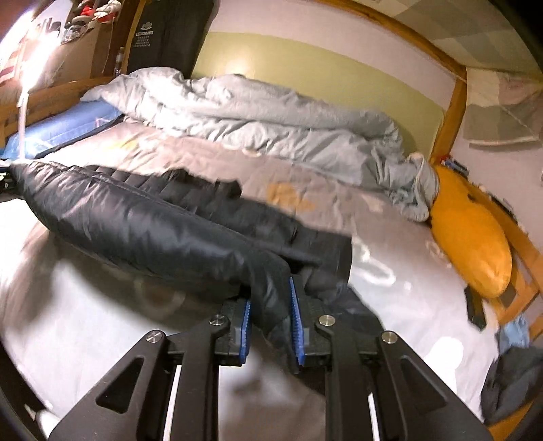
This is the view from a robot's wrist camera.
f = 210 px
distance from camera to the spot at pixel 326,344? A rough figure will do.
~7 centimetres
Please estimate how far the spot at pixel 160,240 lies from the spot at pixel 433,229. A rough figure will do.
~85 centimetres
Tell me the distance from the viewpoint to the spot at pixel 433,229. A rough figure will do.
~61 centimetres
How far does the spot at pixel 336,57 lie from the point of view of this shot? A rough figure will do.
~78 centimetres
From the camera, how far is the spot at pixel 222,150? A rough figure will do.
~68 centimetres
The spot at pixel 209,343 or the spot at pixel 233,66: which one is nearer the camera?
the spot at pixel 209,343
